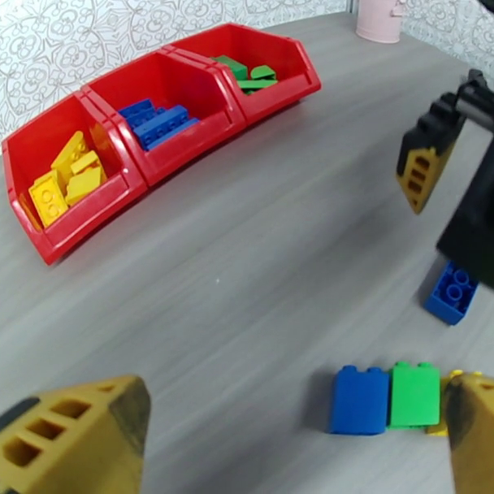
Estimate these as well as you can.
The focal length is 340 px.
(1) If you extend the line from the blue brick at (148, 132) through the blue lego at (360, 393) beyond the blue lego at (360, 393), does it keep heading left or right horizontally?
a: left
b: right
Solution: b
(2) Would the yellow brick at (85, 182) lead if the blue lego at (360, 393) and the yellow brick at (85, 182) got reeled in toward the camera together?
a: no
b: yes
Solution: a
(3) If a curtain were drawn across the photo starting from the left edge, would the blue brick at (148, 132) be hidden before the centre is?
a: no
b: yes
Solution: b
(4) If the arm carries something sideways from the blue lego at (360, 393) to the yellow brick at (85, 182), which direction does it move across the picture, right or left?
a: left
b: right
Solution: a
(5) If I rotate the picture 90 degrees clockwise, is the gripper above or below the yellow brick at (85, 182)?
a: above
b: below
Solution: b
